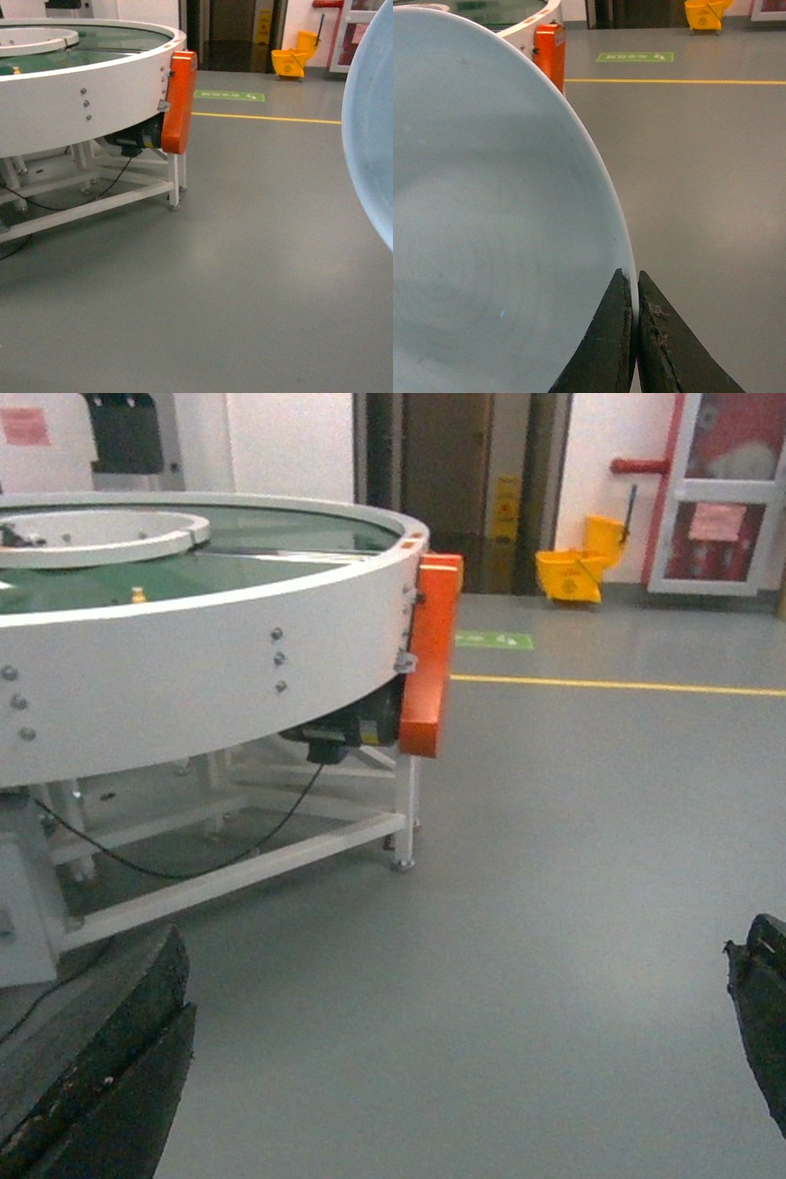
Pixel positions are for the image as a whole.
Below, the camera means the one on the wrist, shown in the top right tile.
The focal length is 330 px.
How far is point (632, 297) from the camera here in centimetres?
8.4

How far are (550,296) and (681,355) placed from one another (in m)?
0.058

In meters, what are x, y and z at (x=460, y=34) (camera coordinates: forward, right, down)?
(0.101, -0.038, -0.048)

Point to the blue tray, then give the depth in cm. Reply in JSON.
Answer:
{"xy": [462, 223], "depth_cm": 13.2}

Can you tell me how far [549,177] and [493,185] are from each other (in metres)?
0.026

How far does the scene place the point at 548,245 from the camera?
115 mm

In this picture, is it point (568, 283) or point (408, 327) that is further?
point (408, 327)

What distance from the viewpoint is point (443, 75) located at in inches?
4.68

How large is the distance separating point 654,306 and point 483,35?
0.088 meters

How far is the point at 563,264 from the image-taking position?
4.38 inches

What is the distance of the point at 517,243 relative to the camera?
0.123 meters

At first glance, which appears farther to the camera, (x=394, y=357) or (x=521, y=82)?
(x=394, y=357)

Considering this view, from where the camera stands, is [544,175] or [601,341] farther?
[544,175]

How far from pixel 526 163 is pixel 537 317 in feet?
0.178

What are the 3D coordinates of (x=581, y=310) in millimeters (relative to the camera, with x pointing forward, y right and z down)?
(107, -3, 37)

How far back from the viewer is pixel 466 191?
0.130 metres

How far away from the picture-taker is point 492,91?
0.109m

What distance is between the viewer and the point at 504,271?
125mm
